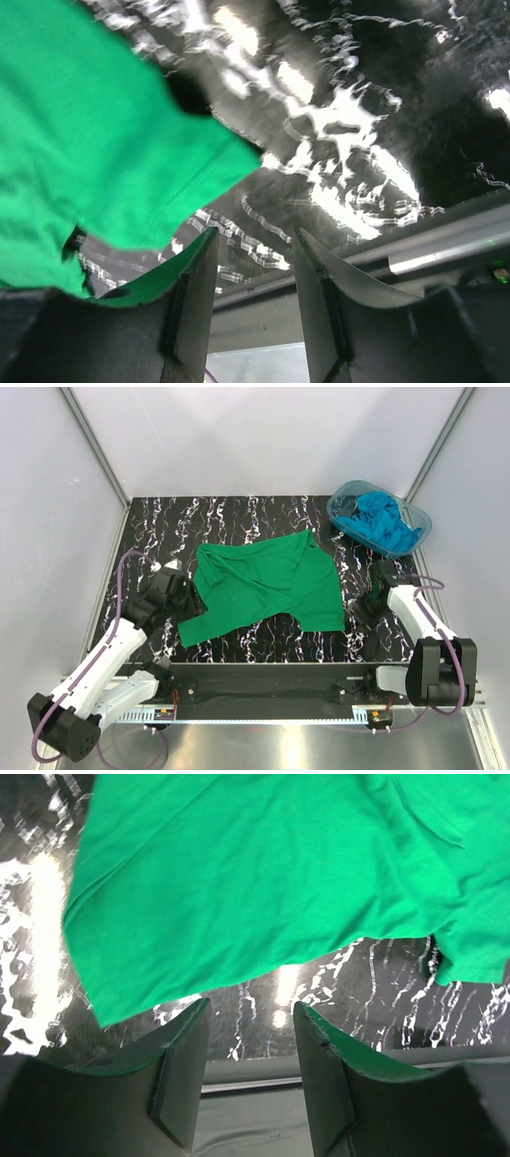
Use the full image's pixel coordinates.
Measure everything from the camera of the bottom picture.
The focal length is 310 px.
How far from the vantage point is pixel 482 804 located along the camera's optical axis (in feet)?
1.08

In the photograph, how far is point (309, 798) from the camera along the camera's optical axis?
26.0 cm

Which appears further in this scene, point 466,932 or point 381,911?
point 466,932

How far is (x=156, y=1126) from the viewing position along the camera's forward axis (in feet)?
0.23

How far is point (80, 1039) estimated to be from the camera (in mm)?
250

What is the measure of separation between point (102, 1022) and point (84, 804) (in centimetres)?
15.8

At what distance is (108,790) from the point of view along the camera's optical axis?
0.672 feet

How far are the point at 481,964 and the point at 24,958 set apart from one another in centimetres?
48.7

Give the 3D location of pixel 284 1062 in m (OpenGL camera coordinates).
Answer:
(0.030, -0.103, -0.339)

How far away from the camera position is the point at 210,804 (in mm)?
233

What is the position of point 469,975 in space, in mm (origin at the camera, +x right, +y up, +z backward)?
(275, -10, -397)

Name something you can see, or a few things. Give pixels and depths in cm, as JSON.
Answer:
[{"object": "green t-shirt", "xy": [263, 878], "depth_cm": 26.5}]

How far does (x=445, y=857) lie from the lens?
33.0 centimetres

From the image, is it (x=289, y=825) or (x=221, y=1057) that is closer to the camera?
(x=289, y=825)

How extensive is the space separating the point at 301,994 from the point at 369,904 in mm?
113

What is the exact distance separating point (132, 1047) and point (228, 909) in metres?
0.19

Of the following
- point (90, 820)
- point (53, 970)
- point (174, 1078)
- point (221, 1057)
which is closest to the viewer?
point (174, 1078)

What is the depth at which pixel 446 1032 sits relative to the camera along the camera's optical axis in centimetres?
43.5
